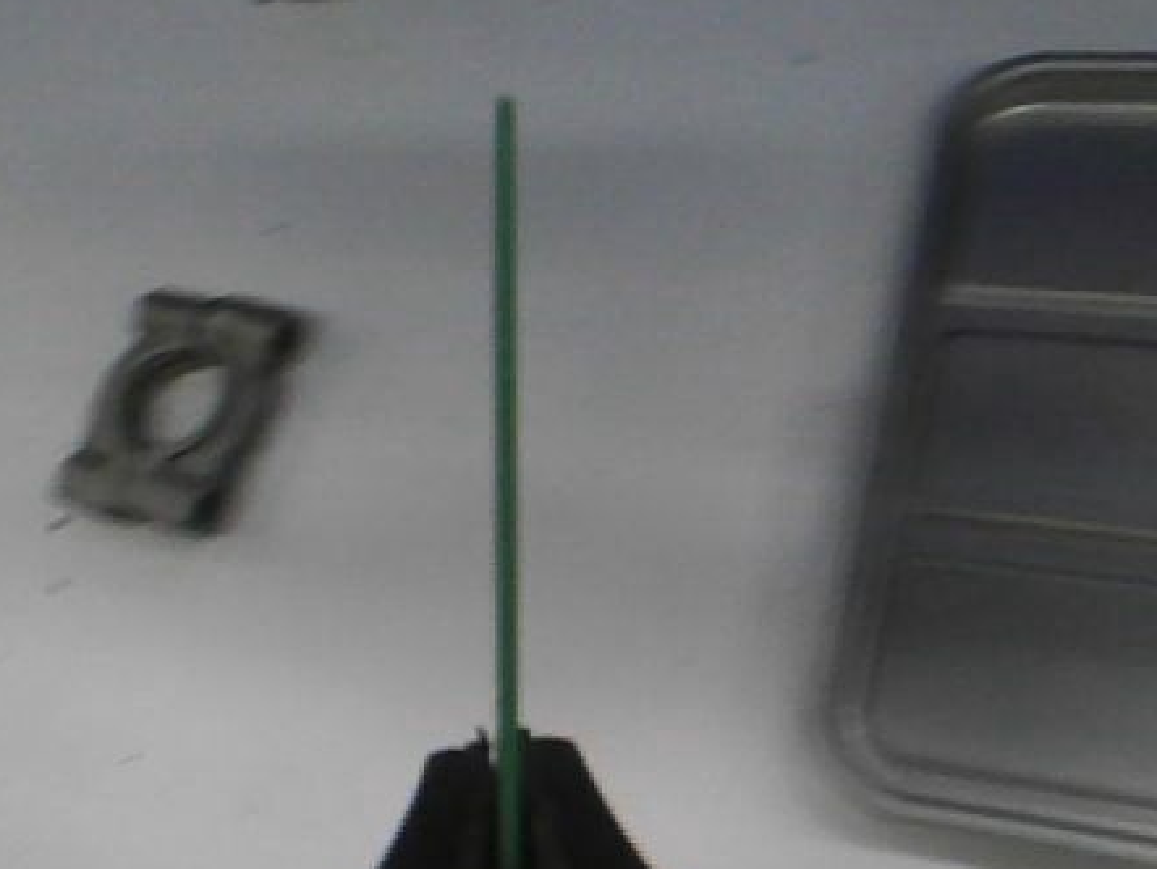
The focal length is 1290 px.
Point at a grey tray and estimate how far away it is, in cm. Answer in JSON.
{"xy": [1085, 650], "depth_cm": 22.6}
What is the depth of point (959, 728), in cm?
22.7
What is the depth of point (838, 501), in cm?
25.0
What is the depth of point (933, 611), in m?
0.236
